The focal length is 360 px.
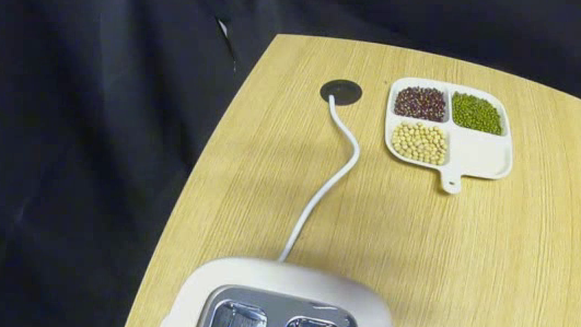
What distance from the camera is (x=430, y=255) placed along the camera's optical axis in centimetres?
33.0

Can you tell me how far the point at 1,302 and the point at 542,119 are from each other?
0.911 meters

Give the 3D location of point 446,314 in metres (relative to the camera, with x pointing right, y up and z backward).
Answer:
(0.152, -0.156, -0.289)

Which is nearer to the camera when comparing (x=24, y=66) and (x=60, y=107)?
(x=24, y=66)

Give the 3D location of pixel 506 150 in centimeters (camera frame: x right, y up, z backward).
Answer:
(25.5, 3.4, -38.0)

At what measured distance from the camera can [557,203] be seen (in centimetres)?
34.3

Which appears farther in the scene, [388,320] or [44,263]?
[44,263]

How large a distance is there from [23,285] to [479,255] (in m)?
0.700

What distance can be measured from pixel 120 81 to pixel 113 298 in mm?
530

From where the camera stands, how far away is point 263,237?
371mm

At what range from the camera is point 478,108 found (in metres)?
0.424

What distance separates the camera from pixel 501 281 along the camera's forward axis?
0.985 ft

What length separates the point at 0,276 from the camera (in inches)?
17.09

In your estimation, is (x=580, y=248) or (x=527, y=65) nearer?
(x=580, y=248)

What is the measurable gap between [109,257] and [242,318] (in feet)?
2.089

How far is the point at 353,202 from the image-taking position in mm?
381

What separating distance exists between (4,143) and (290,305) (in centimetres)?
58.2

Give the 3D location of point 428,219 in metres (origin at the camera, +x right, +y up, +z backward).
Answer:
(0.146, -0.062, -0.356)

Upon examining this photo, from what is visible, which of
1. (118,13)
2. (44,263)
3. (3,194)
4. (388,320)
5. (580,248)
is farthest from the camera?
(118,13)

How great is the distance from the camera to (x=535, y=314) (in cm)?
27.1

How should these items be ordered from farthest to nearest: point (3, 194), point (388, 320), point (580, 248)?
point (3, 194)
point (580, 248)
point (388, 320)

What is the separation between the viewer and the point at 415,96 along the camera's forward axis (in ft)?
1.477

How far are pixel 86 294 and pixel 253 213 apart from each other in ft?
1.586
